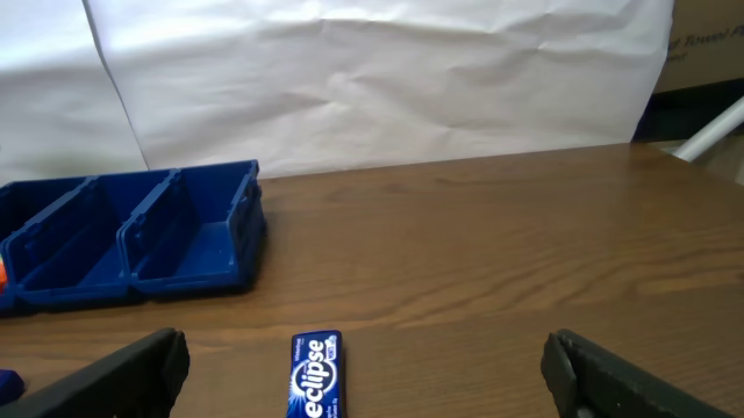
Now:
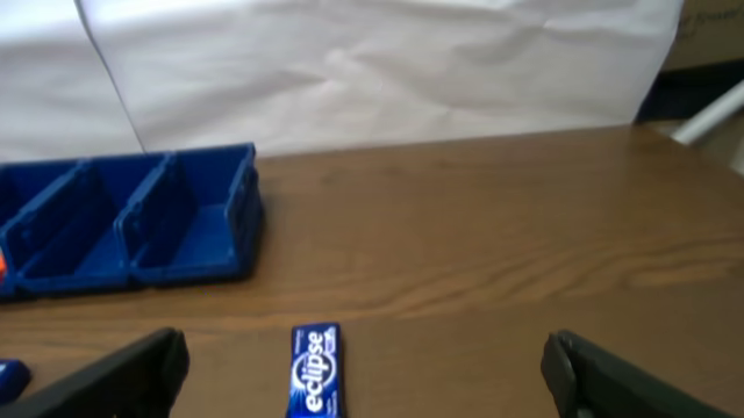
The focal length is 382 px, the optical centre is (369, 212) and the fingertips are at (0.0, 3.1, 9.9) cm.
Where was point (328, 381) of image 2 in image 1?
[328, 388]
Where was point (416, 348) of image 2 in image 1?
[419, 357]
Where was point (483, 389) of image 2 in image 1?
[487, 397]
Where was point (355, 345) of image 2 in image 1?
[356, 354]
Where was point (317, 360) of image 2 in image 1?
[318, 367]
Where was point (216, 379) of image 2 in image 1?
[214, 389]
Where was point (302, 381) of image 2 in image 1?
[302, 388]
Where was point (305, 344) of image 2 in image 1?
[305, 351]
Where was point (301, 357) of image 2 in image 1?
[301, 364]
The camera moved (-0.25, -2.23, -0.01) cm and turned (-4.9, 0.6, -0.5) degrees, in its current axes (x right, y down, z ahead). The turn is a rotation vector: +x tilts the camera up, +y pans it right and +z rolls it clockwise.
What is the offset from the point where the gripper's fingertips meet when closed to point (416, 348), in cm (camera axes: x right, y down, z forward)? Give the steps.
Same point in image 1: (419, 357)
Lens distortion: small
With the camera's turn undone = (419, 357) rotated by (4.9, -0.6, 0.5) degrees = (413, 321)
Disparity in y = 321 - 348 = -27 px
Pixels from centre = 321 - 212 = 109 px
Depth = (focal length · move down - pixels from centre · move ahead) / disparity = (382 · (-2.23) - 109 · (-0.01)) / (-27) = (-851.86 - (-1.09)) / (-27) = -850.77 / (-27) = 31.5 cm
Right of the camera = (x - centre x) · depth / focal length = (416 - 369) · 31.5 / 382 = 3.9 cm
Down from the camera = (y - centre y) · depth / focal length = (348 - 212) · 31.5 / 382 = 11.2 cm
Offset = (right, down, depth) - fingertips = (3.9, 11.2, 31.5) - (0.0, 3.1, 9.9) = (3.9, 8.1, 21.6) cm
Is that point where the fingertips would close? no
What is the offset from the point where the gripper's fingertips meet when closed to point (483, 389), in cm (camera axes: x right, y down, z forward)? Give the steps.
Same point in image 1: (487, 397)
Lens distortion: small
With the camera's turn undone = (487, 397) rotated by (4.9, -0.6, 0.5) degrees = (477, 359)
Disparity in y = 359 - 389 = -30 px
Pixels from centre = 359 - 212 = 147 px
Depth = (focal length · move down - pixels from centre · move ahead) / disparity = (382 · (-2.23) - 147 · (-0.01)) / (-30) = (-851.86 - (-1.47)) / (-30) = -850.39 / (-30) = 28.3 cm
Right of the camera = (x - centre x) · depth / focal length = (483 - 369) · 28.3 / 382 = 8.4 cm
Down from the camera = (y - centre y) · depth / focal length = (389 - 212) · 28.3 / 382 = 13.1 cm
Offset = (right, down, depth) - fingertips = (8.4, 13.1, 28.3) - (0.0, 3.1, 9.9) = (8.4, 10.0, 18.4) cm
Is that point where the fingertips would close? no
